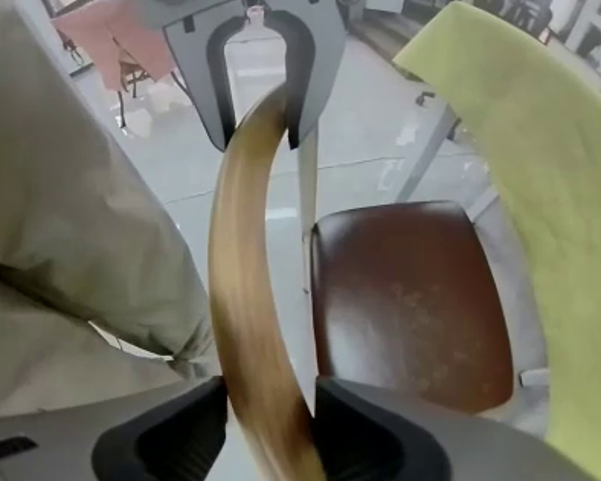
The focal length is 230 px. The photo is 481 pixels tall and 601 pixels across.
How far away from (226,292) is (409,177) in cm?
71.4

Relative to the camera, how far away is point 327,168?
1178 mm

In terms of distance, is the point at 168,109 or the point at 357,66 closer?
the point at 168,109

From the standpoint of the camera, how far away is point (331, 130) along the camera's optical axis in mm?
1339

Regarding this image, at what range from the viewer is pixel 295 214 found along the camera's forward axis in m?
1.023

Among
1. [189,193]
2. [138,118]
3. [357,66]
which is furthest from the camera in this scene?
[357,66]

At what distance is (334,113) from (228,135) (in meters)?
1.506

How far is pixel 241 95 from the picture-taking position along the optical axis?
5.275 ft

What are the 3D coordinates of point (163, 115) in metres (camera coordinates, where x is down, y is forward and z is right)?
(-0.946, 1.429, -0.964)

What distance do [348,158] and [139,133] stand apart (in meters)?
1.397

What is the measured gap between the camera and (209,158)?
3.926ft

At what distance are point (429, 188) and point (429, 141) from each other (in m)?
0.690

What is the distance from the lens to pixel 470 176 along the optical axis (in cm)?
123.3

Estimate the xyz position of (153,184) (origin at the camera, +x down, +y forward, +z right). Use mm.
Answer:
(-327, 1103, -791)

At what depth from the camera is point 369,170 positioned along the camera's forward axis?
1.186 m

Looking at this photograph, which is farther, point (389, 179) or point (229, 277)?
point (389, 179)

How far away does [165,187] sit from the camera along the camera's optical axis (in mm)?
1092

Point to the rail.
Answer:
[252,286]
